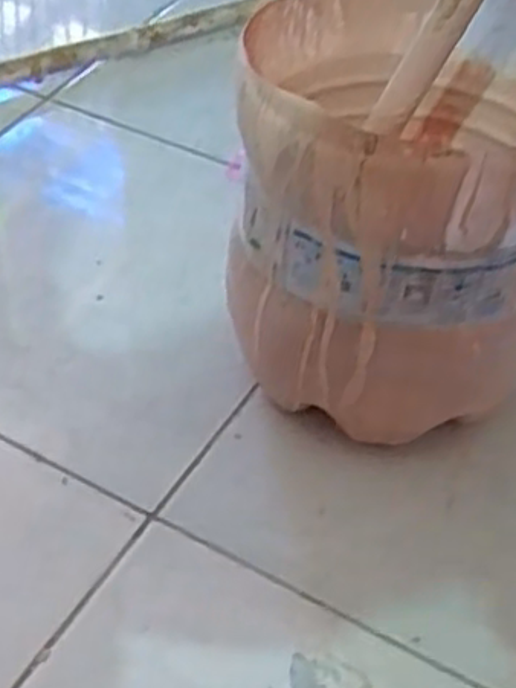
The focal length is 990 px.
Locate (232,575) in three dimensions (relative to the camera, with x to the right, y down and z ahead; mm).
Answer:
(-17, 160, 672)

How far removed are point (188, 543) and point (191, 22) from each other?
2.247 feet

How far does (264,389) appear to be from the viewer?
0.754 meters

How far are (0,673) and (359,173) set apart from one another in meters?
0.380

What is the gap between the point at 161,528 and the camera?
697 mm

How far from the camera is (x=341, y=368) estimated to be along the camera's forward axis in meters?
0.677

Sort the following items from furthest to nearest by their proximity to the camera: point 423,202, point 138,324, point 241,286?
point 138,324 > point 241,286 > point 423,202

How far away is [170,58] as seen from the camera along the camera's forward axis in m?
1.173

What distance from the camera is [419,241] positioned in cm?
59.3

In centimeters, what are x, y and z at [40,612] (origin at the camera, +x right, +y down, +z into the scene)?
(-14.6, 18.0, 64.3)

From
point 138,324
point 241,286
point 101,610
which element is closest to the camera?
point 101,610

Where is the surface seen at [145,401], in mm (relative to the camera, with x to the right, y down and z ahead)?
(-88, 46, 774)

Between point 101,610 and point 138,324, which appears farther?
point 138,324

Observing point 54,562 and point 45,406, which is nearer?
point 54,562

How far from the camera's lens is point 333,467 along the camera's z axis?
734 millimetres

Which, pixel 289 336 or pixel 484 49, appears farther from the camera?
pixel 484 49

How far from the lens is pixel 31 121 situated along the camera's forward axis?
1029 millimetres

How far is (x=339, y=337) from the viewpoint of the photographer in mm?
665

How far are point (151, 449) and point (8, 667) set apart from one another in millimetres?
196

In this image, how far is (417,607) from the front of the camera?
25.94 inches

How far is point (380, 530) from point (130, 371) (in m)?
0.243

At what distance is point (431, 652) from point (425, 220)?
0.908ft

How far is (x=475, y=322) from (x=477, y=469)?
0.482 feet
